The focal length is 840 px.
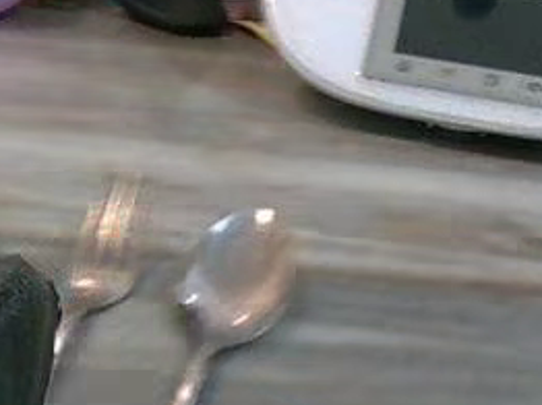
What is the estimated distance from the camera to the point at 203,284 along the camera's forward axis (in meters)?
0.29

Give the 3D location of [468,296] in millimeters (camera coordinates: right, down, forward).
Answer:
(76, 37, 327)

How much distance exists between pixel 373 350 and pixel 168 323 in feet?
0.23

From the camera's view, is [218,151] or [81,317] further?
[218,151]

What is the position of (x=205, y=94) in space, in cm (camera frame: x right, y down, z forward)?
(-4.2, -6.9, 54.5)

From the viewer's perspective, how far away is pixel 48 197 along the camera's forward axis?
0.36 meters

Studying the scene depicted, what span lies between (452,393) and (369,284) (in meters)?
0.07

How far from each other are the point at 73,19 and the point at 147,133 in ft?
0.90

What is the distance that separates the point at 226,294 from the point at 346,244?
0.09 m

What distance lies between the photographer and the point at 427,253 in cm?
35.9

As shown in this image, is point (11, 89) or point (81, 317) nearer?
point (81, 317)

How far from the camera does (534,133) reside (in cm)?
47.8

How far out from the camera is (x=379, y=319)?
30.1 cm

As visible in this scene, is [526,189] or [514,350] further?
[526,189]

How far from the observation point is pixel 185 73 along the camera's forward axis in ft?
1.91

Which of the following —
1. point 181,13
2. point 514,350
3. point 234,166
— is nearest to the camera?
point 514,350

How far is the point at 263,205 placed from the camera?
38.5 centimetres

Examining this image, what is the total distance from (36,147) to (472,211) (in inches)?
8.52

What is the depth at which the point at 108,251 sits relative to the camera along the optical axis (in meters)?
0.32

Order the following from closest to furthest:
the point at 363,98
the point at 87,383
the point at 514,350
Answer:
the point at 87,383 → the point at 514,350 → the point at 363,98

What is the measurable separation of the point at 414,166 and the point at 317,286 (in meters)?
0.16

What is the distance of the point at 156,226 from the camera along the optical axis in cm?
34.8

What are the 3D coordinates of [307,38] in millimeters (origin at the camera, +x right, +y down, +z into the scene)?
(21, -97, 506)
